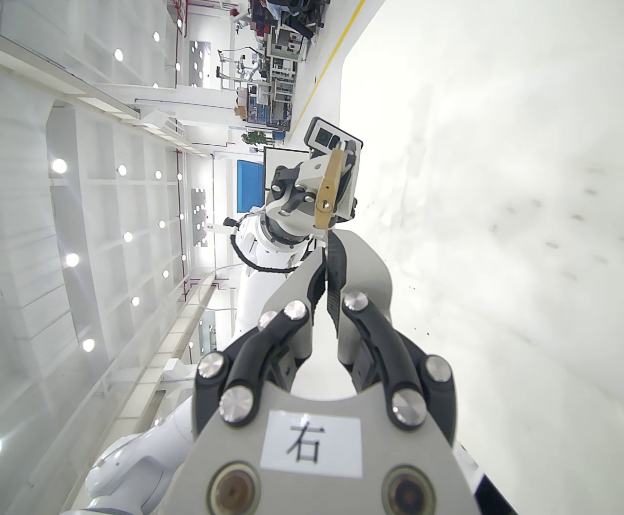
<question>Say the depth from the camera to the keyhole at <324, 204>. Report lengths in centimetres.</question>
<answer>Approximately 15.7 cm.</answer>
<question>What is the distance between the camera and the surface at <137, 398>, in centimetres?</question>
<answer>Somewhere near 350.1 cm.</answer>
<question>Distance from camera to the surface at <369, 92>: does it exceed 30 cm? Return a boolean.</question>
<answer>true</answer>
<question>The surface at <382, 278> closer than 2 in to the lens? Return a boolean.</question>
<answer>false</answer>
